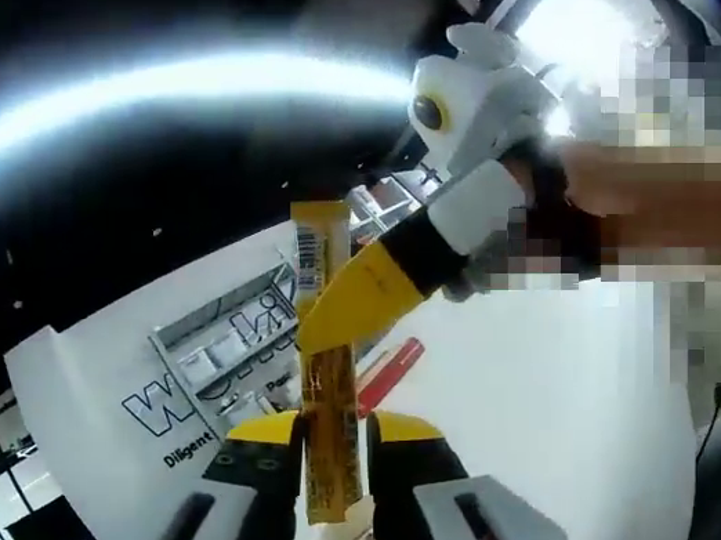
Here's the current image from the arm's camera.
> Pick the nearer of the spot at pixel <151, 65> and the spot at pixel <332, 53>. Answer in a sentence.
Comparing how far the spot at pixel <151, 65> and the spot at pixel <332, 53> are from the camera, the nearer is the spot at pixel <151, 65>.
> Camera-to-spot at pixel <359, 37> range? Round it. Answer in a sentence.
The picture puts the spot at pixel <359, 37> at a depth of 2.1 m.
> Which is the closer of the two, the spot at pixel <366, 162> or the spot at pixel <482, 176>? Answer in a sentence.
The spot at pixel <366, 162> and the spot at pixel <482, 176> differ in depth, and the closer of them is the spot at pixel <482, 176>.
